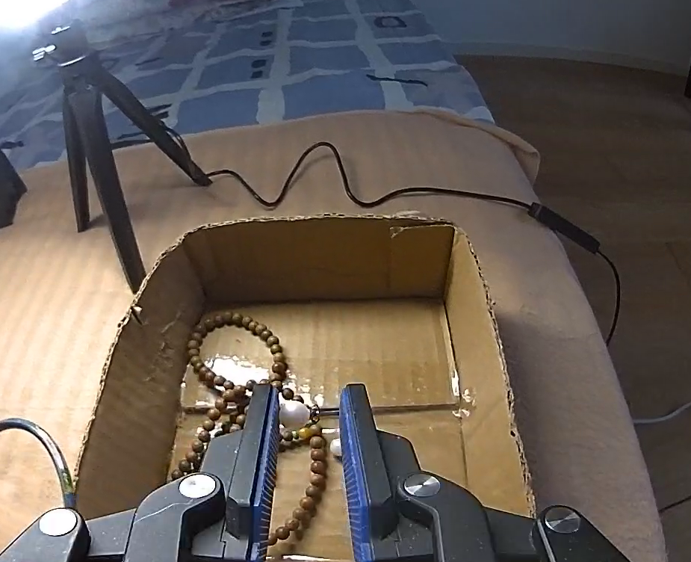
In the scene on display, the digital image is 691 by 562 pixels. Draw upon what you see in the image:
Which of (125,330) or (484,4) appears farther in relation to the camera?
(484,4)

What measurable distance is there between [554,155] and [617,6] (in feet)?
2.918

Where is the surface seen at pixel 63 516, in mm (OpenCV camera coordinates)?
(-49, 42, 62)

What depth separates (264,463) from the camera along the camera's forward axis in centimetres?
8.7

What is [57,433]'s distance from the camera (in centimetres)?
23.5

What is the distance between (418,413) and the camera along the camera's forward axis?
23.1cm

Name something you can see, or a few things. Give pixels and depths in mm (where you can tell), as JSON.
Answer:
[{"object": "pearl stud earring", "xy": [294, 416], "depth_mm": 230}, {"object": "cable", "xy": [323, 145]}]

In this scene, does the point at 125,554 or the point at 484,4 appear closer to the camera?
the point at 125,554

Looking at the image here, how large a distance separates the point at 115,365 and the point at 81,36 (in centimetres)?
22.8

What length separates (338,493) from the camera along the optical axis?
206mm

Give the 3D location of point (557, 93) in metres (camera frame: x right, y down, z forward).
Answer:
(0.654, -0.562, 1.210)

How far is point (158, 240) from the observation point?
35.8cm

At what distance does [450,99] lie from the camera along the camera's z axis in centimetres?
51.0

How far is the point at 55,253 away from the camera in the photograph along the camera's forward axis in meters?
0.358

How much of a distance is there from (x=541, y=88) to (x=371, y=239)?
1267 millimetres

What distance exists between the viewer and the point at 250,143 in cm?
44.4

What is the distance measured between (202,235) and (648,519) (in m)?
0.304

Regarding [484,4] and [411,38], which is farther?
[484,4]
